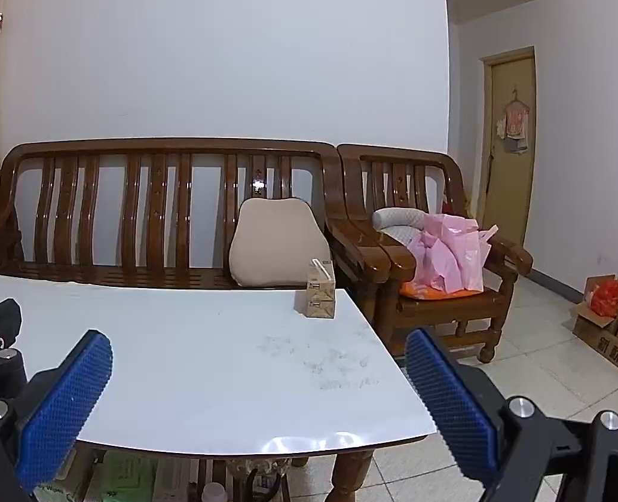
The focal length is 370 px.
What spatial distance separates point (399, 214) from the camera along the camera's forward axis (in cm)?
164.8

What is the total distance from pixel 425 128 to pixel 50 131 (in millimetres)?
1936

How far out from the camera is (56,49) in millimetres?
1287

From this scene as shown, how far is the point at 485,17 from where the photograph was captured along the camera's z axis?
9.282 feet

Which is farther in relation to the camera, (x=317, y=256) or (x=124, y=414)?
(x=317, y=256)

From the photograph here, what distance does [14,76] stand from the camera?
49.36 inches

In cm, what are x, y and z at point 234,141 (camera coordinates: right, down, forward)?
(-33.2, -49.6, 159.7)

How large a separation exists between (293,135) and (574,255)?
2.187 m

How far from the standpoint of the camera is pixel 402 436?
0.414m

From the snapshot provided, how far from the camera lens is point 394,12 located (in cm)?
160.5

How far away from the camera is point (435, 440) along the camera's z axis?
1.032m

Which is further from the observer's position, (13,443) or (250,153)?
(250,153)

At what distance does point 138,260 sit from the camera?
5.055ft

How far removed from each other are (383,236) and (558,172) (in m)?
2.008

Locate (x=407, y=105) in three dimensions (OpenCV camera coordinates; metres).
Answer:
(0.532, -0.744, 1.767)

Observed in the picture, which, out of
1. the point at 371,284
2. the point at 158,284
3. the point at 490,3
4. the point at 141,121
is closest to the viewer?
the point at 371,284

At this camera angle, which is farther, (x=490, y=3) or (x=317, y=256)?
(x=490, y=3)

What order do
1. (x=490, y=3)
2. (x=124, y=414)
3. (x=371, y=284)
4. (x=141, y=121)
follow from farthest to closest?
(x=490, y=3) > (x=141, y=121) > (x=371, y=284) > (x=124, y=414)

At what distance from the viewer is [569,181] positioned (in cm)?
222.1

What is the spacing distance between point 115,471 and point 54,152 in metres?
1.497

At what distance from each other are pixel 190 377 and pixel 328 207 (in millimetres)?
1186

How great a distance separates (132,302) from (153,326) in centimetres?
11.8

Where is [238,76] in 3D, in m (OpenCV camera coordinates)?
(-0.315, -0.814, 1.555)
